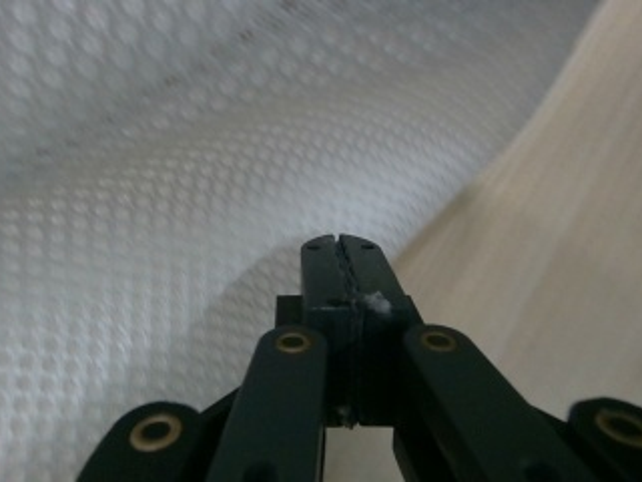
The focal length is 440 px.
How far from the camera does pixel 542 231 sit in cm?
15.8

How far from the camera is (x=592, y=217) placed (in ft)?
0.54

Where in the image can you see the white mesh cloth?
(129, 151)

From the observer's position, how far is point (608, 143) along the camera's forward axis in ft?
0.60

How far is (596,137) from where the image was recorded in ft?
0.60

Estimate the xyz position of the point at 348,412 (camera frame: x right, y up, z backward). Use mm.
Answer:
(5, -30, -76)

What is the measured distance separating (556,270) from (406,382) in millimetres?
112

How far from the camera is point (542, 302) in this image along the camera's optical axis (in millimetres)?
148

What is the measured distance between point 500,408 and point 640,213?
15.8 cm

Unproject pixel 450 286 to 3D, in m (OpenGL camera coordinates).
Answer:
(0.042, -0.015, -0.145)

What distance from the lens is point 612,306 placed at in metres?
0.15

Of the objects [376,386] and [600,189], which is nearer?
[376,386]

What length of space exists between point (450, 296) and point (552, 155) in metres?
0.08

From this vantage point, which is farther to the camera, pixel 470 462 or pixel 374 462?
pixel 374 462

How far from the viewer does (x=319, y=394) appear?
55 millimetres

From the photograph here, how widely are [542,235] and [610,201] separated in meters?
0.04

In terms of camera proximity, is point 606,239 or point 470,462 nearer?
point 470,462

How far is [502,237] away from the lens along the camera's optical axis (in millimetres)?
154
